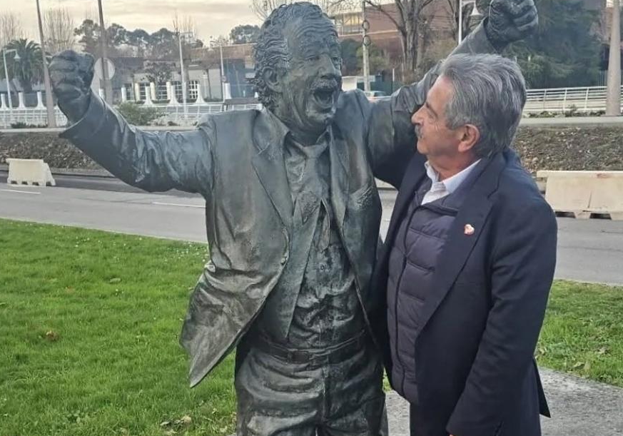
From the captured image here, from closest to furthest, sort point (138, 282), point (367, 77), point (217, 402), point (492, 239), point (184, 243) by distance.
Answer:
point (492, 239) < point (217, 402) < point (138, 282) < point (184, 243) < point (367, 77)

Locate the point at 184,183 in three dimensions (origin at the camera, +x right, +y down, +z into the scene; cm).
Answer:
(-38, -10, 232)

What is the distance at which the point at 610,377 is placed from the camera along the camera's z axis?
5.39m

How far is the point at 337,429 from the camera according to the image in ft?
8.16

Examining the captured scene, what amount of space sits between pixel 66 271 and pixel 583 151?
1190 centimetres

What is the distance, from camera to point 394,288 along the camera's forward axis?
2.31 m

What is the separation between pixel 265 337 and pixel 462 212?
732 mm

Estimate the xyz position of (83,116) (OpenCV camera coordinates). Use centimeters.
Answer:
(-61, -27, 209)

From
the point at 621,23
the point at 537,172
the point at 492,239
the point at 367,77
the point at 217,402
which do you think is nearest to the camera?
the point at 492,239

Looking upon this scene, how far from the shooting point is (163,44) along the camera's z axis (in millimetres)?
74658

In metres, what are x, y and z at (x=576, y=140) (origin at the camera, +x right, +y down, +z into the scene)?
(6.05, -1.76, 17.39)

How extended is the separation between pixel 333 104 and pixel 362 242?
0.44 metres

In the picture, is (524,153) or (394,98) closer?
(394,98)

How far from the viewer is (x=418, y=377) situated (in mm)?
2268

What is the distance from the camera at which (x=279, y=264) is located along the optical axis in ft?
7.45

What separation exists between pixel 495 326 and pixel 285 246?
65 centimetres

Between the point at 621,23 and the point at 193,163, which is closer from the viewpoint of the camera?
the point at 193,163

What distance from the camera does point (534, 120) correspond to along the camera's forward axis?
2181cm

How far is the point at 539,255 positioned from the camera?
6.74ft

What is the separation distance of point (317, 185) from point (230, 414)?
121 inches

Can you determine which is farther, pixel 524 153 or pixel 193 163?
pixel 524 153

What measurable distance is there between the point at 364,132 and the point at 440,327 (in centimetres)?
69

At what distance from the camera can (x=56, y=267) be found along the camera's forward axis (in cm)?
942
